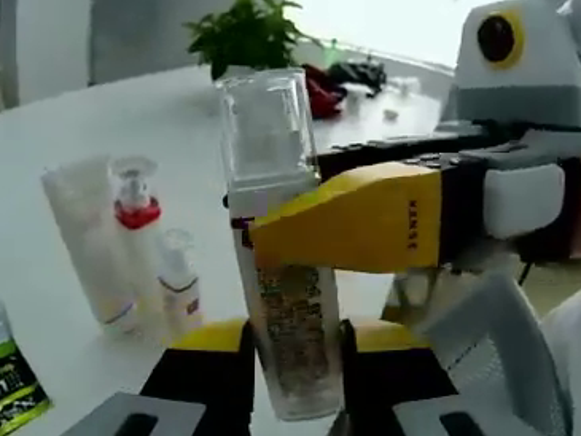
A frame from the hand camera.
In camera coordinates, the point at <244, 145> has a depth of four inches.
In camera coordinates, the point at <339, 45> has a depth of eighty-one inches.
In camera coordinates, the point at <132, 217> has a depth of ten inches.
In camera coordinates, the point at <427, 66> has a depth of seventy-three inches.
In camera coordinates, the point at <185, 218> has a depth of nineteen inches.
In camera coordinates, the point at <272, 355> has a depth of four inches.
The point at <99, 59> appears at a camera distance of one hundred ten inches.
